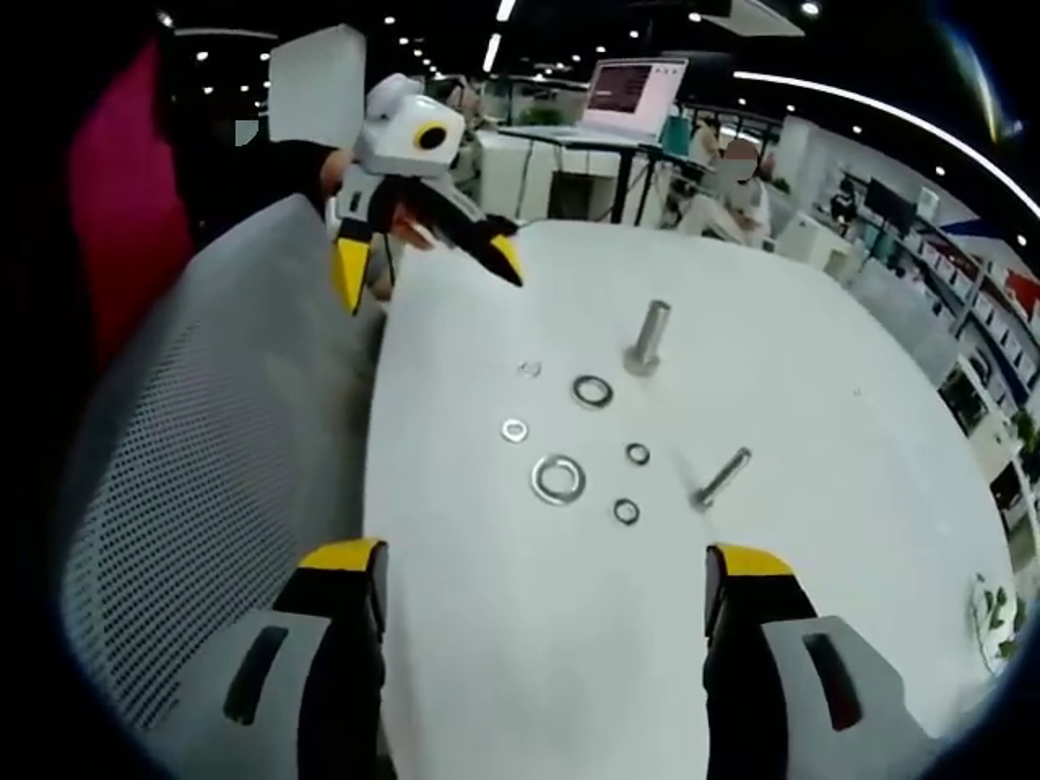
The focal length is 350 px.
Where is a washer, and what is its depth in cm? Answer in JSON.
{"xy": [554, 496], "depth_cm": 21.3}
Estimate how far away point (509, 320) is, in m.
0.340
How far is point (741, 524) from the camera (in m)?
0.203
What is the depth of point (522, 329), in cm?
33.2
